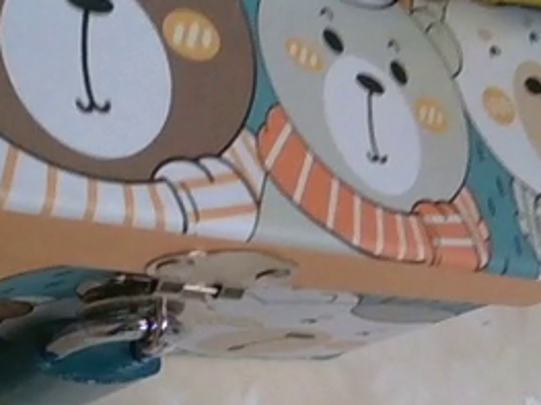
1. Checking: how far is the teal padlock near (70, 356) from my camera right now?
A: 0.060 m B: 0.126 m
B
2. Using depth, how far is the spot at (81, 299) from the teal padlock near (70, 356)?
0.013 m
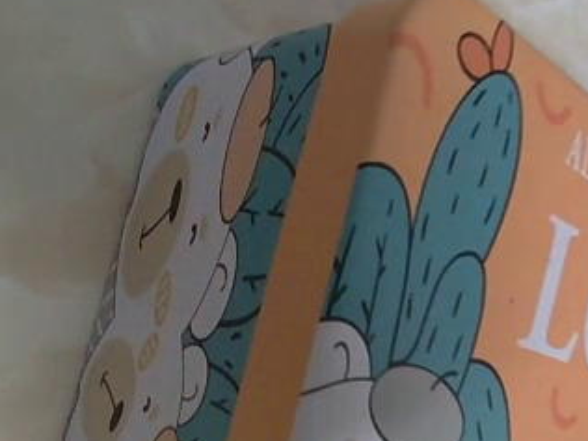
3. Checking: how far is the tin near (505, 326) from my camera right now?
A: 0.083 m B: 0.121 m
B
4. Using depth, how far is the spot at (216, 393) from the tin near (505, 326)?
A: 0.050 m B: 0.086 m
A
